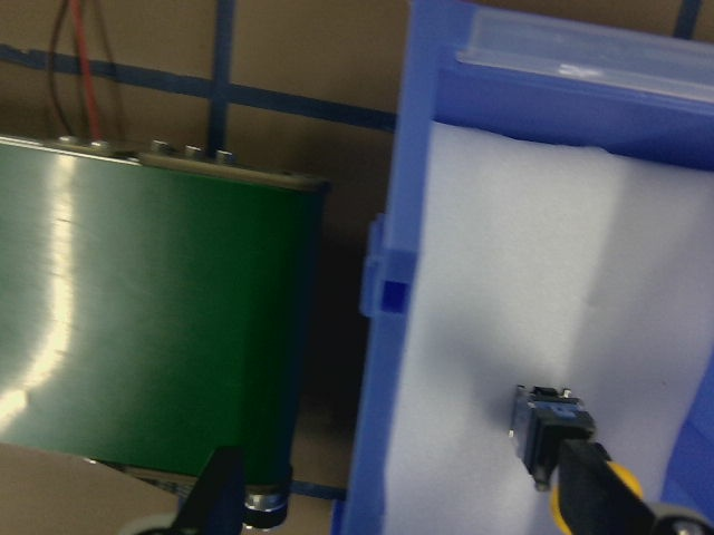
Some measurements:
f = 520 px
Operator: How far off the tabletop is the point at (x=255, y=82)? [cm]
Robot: It's 0.0 cm up.
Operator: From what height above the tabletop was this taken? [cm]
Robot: It's 29.4 cm up.
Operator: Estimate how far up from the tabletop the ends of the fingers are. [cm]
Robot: I'd estimate 15.3 cm.
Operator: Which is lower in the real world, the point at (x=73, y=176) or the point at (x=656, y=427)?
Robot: It's the point at (x=656, y=427).
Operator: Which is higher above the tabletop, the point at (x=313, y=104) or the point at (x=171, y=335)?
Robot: The point at (x=171, y=335) is higher.
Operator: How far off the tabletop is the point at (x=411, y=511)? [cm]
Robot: It's 3.2 cm up.
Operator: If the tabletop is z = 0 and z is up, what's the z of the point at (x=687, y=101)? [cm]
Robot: Its height is 6.7 cm.
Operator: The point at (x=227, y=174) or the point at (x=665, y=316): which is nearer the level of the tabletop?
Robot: It's the point at (x=665, y=316).
